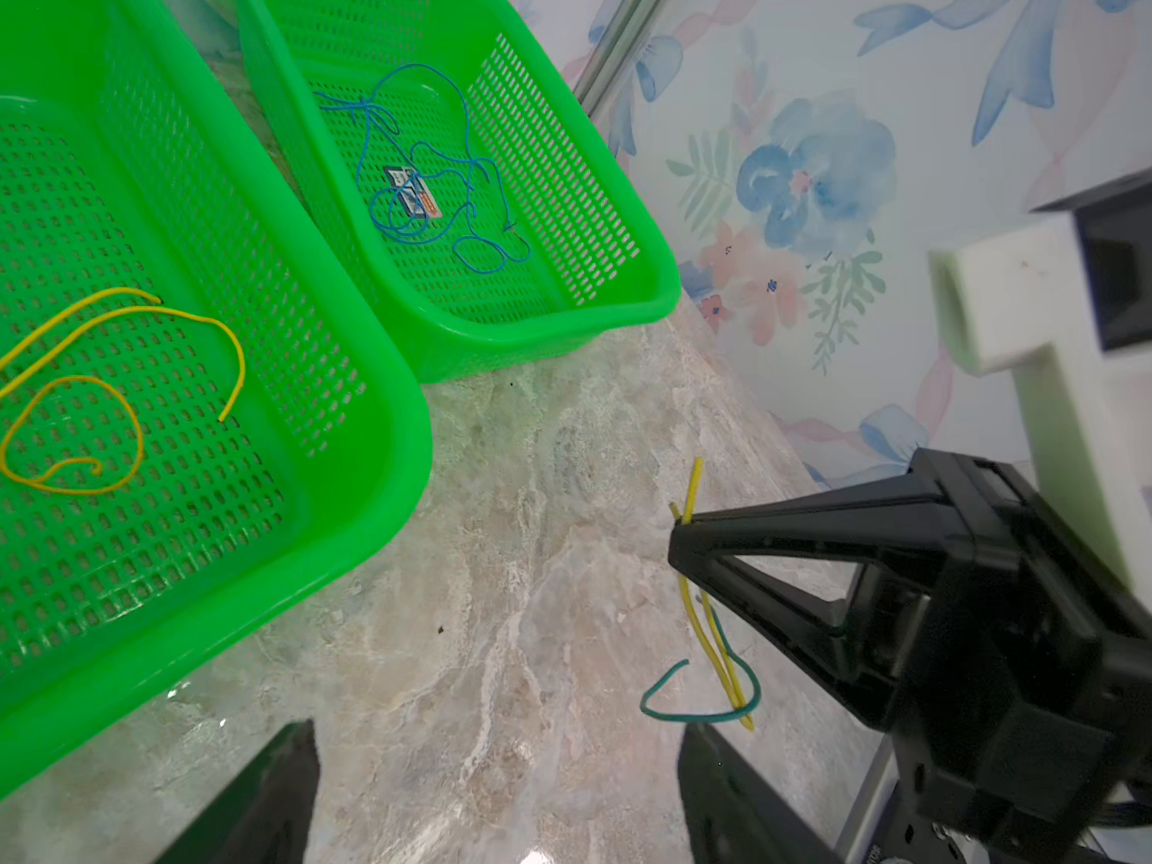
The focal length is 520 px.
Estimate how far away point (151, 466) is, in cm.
25.7
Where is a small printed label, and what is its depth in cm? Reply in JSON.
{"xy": [416, 199], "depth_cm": 44.3}
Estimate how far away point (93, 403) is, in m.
0.258
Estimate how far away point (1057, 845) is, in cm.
12.1
